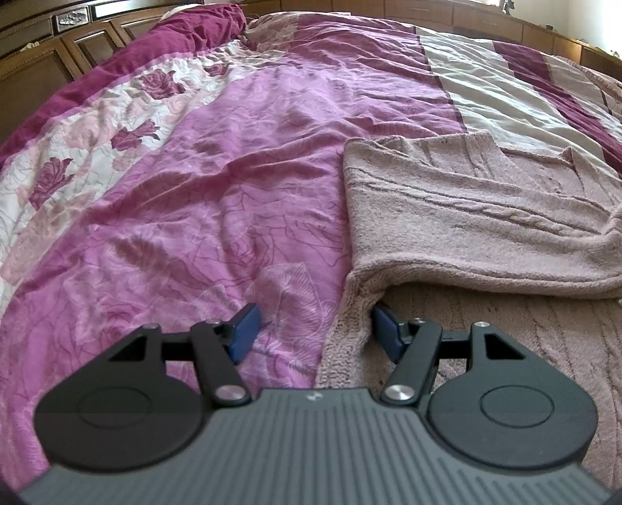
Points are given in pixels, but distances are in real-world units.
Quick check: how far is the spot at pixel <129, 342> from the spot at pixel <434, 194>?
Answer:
~225mm.
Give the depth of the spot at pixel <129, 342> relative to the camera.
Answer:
~76mm.
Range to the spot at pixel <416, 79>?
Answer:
~498mm.
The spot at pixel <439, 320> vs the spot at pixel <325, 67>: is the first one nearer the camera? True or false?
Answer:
True.
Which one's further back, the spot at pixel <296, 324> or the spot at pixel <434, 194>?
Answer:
The spot at pixel <434, 194>.
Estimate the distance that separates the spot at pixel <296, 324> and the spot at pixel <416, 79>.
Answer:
~553mm.
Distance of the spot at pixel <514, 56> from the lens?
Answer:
~644mm.
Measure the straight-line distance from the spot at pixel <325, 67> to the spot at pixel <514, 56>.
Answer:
~679mm.
